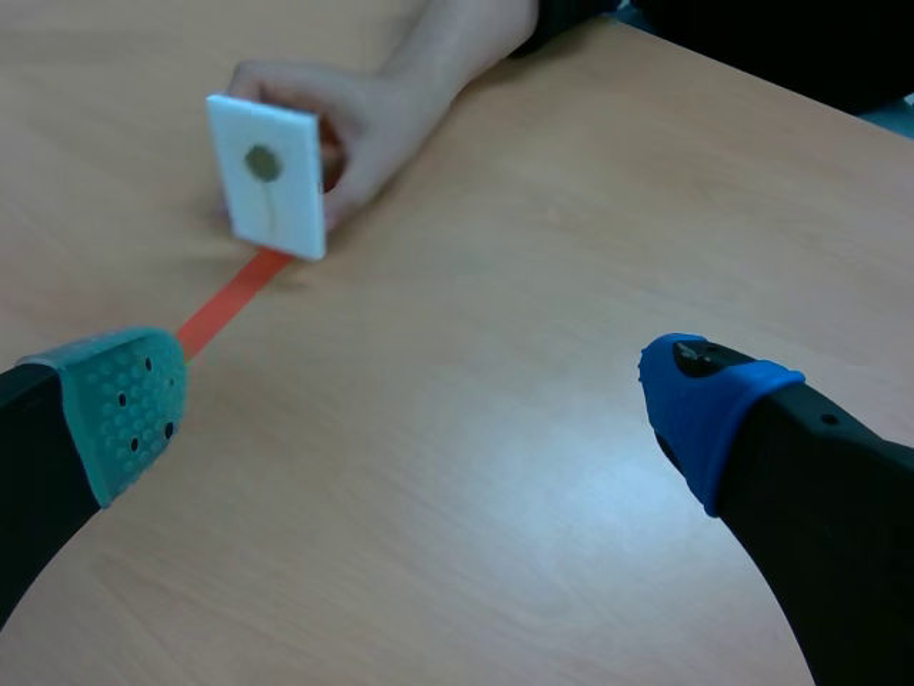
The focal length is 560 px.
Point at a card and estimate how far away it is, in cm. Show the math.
Position in the image: (267, 146)
Edges: (262, 105), (273, 248)
Apparent size = sqrt((273 - 262)^2 + (248 - 105)^2) = 143 px
Real size ≈ 8.2 cm
Distance = focal length * real size / apparent size = 560 * 8.2 / 143 = 32.1 cm
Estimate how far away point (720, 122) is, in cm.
49.6
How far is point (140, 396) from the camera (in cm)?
10.2
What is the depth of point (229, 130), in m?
0.294
